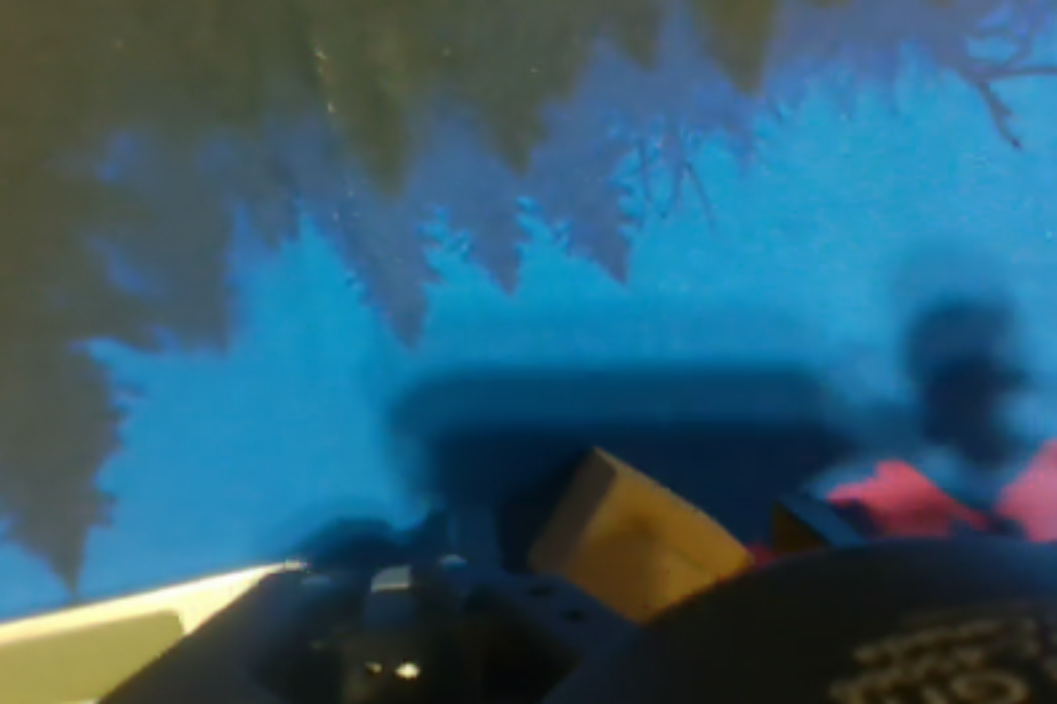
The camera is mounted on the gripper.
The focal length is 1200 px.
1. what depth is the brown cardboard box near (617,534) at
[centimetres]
24.3
